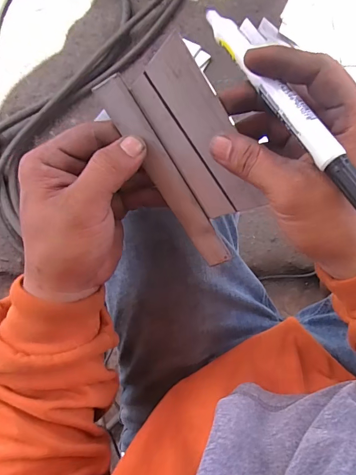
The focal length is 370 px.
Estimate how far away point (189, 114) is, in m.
0.221
